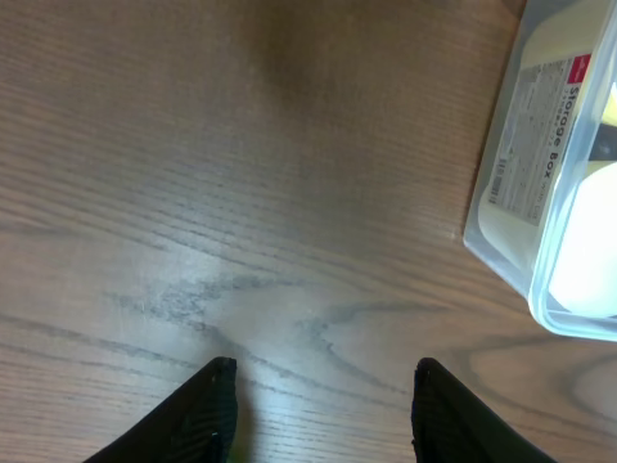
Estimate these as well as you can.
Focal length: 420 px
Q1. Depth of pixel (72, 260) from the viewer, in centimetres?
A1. Roughly 25.4 cm from the viewpoint.

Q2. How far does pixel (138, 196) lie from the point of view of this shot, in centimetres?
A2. Approximately 24.9 cm.

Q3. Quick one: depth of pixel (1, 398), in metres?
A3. Somewhere near 0.272 m.

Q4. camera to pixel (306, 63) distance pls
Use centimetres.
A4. Roughly 24.1 cm from the viewpoint.

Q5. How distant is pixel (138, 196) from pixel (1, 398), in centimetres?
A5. That's roughly 16.4 cm.

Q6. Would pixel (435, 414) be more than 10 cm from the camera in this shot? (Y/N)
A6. N

